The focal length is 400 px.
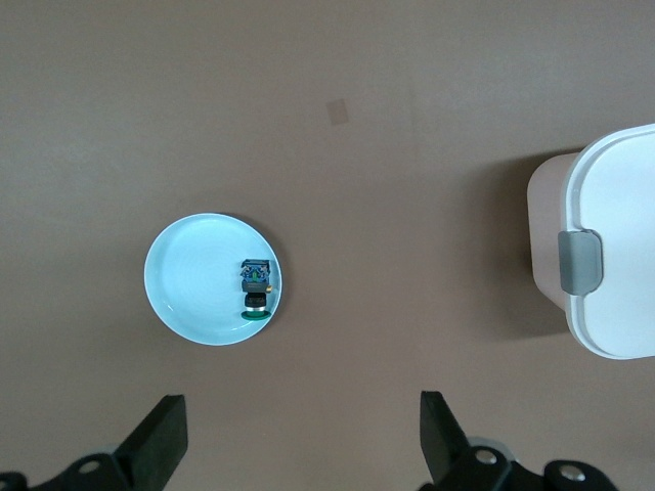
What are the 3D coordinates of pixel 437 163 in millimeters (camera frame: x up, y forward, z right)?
(113, 516, 139)

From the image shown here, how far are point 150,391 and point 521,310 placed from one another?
0.551 meters

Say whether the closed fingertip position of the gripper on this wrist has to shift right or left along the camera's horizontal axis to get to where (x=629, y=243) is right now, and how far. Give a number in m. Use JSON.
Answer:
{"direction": "right", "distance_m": 0.302}

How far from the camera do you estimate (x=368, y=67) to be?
494 millimetres

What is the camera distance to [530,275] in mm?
545

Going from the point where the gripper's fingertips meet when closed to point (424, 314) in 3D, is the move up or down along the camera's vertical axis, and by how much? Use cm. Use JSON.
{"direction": "down", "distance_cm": 2.9}

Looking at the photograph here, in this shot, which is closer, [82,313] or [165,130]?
[165,130]

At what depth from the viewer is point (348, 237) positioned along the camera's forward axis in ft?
1.762

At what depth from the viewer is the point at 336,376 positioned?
1.896ft

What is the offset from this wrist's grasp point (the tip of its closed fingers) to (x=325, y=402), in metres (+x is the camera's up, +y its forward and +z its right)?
(-0.164, 0.422, 0.003)

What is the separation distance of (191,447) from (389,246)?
1.411ft

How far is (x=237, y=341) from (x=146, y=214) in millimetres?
212

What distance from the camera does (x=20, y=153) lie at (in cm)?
51.8

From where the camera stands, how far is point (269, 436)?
59.9cm

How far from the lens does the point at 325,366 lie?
575 mm

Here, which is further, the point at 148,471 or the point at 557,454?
the point at 557,454

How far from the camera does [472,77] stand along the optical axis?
49.5 cm

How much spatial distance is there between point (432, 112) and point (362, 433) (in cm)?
46.9

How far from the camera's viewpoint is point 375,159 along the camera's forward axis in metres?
0.516

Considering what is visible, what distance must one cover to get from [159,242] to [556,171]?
0.492m

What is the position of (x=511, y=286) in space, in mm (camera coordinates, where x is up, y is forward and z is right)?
(-51, 549, 251)

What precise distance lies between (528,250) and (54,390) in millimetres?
714

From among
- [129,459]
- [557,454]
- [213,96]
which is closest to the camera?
[129,459]

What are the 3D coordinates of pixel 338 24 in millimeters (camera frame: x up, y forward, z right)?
(278, 484, 9)

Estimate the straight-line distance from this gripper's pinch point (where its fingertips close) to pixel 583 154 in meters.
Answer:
0.361

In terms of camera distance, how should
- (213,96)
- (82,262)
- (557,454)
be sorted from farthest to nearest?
(557,454)
(82,262)
(213,96)

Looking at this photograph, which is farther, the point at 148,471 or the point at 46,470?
the point at 46,470
